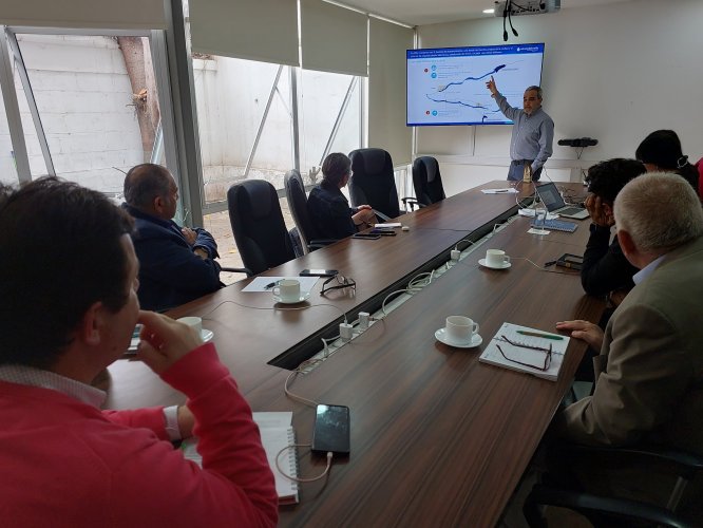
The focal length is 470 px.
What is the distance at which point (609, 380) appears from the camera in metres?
1.20

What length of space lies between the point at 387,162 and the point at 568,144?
111 inches

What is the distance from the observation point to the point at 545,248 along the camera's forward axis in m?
2.64

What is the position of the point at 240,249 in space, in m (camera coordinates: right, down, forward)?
(-0.62, -0.08, 2.63)

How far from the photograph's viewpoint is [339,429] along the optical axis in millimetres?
1095

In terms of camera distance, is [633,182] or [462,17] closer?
[633,182]

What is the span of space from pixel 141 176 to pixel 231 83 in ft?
10.1

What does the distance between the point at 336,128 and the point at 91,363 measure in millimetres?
5920

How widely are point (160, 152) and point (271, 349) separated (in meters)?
2.96

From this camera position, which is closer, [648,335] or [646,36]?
[648,335]

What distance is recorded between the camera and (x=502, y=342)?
1.52 meters

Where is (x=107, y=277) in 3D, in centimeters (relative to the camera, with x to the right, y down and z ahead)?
(-31, 2, 60)

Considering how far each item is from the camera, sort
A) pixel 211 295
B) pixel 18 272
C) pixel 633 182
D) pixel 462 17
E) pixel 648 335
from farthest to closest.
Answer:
pixel 462 17
pixel 211 295
pixel 633 182
pixel 648 335
pixel 18 272

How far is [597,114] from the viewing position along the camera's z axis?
590 cm

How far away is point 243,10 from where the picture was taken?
13.2 ft

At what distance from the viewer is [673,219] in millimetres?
1278

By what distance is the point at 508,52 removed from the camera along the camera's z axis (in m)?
5.95

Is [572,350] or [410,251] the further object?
[410,251]

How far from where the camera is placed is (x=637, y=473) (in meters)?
1.25

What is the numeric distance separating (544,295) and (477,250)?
0.70m

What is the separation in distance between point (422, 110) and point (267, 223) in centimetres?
446

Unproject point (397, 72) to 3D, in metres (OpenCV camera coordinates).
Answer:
(0.65, -2.73, 6.70)

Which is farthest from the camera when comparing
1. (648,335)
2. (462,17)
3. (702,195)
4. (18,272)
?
(462,17)
